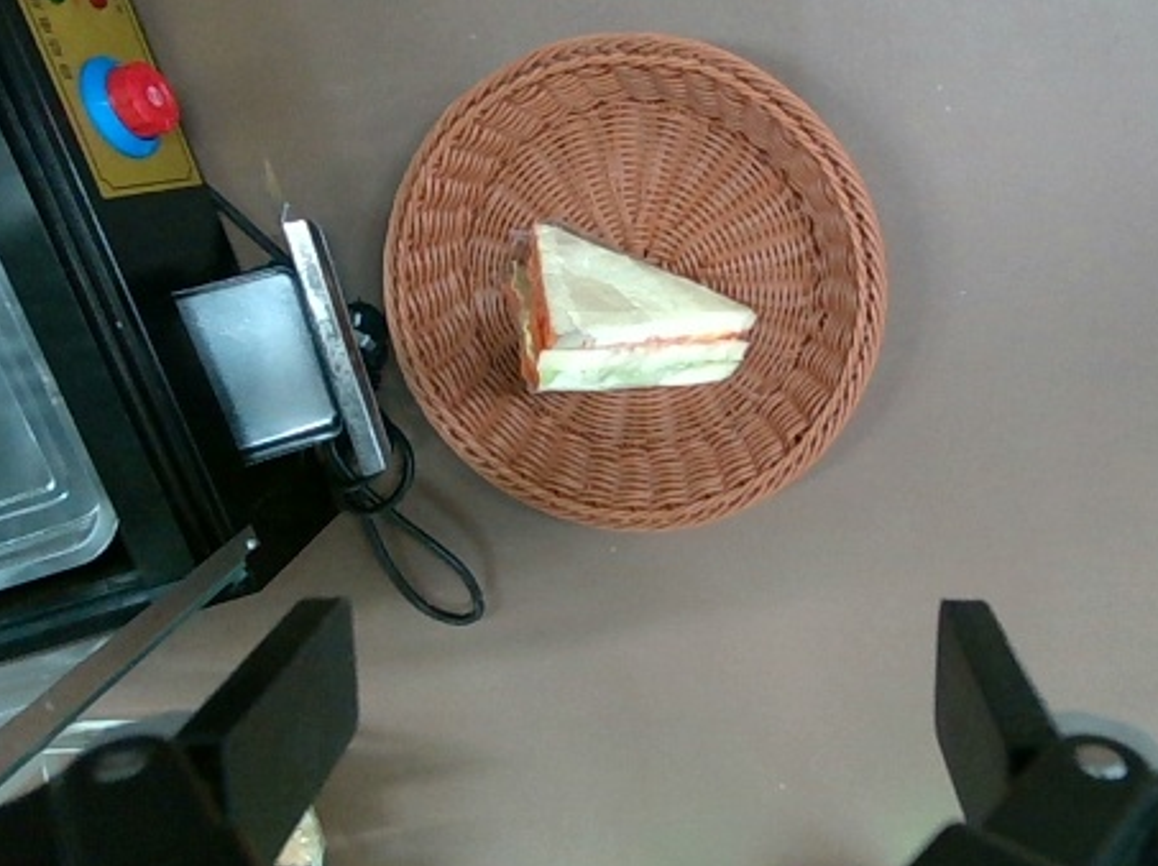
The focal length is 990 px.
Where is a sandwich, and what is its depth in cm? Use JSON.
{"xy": [630, 320], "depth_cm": 53.3}
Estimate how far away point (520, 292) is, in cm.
57.7
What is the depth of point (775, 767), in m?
0.69
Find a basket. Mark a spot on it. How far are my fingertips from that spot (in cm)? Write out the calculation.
Where the fingertips would meet: at (654, 614), depth ≈ 16.3 cm
Basket: at (747, 159), depth ≈ 59.3 cm
Forward = object depth − fingertip depth = 59.3 − 16.3 = 43.0 cm
Right of the fingertips ≈ 2.4 cm
Down from the fingertips ≈ -13.4 cm
Straight-line distance = √(forward² + right² + down²) = √(43.0² + 2.4² + (-13.4)²) = 45.1 cm
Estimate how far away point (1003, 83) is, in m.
0.60
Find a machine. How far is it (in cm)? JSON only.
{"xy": [19, 259], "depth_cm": 49.2}
